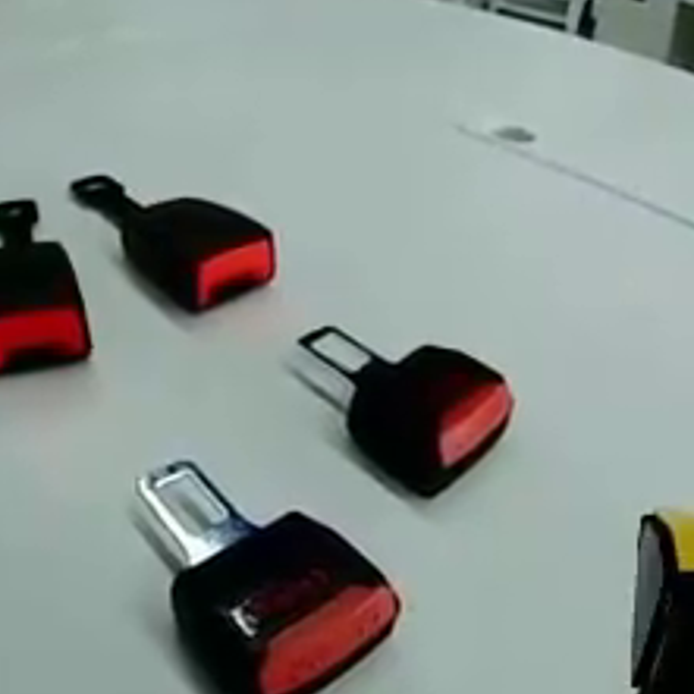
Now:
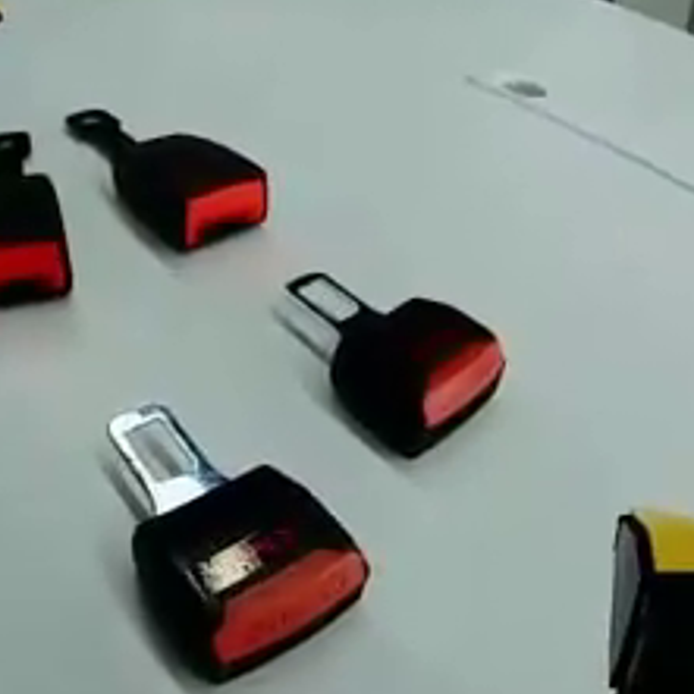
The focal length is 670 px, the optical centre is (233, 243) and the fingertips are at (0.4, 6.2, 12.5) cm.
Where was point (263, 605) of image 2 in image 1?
[302, 644]
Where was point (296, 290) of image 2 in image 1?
[308, 344]
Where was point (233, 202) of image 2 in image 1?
[242, 263]
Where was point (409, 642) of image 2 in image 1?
[437, 673]
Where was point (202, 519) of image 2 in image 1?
[238, 566]
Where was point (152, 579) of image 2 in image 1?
[192, 626]
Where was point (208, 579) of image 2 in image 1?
[249, 622]
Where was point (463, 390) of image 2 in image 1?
[475, 430]
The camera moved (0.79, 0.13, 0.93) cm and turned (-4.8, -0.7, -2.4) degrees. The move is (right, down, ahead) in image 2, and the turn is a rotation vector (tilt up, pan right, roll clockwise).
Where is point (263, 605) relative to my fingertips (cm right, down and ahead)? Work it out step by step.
Match in image 1: (302, 644)
Lens distortion: too large to triangulate
Depth by eye ~ 14.4 cm
Right of the camera ~ 0.7 cm
Down from the camera ~ 8.7 cm
Offset = (right, down, depth) - fingertips = (0.7, 8.7, 14.4) - (0.4, 6.2, 12.5) = (0.3, 2.5, 1.9) cm
Between the fingers? no
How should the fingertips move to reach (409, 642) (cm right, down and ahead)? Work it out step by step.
Match in image 1: (437, 673)
Lens distortion: too large to triangulate
Depth by eye ~ 15.8 cm
Right of the camera ~ 4.9 cm
Down from the camera ~ 11.1 cm
Offset = (right, down, depth) - fingertips = (4.9, 11.1, 15.8) - (0.4, 6.2, 12.5) = (4.5, 4.9, 3.3) cm
Between the fingers? no
